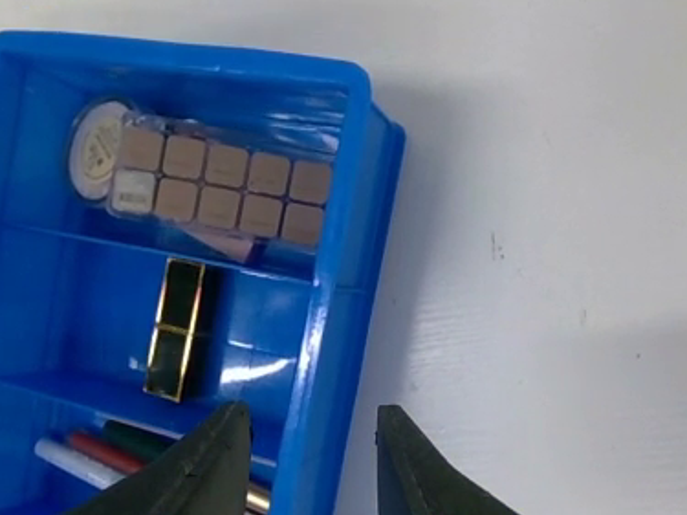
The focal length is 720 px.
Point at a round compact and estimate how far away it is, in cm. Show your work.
Location: (99, 125)
Edges: (83, 196), (106, 102)
Size in pixels = √((106 − 83)² + (196 − 102)²) = 97 px
Physical size ≈ 5.1 cm
Distance = focal length × physical size ÷ size in pixels = 720 × 5.1 ÷ 97 = 37.9 cm
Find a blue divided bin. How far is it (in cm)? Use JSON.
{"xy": [55, 277], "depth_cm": 40.6}
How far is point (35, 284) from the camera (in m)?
0.393
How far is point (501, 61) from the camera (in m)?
0.350
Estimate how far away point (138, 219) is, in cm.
36.1
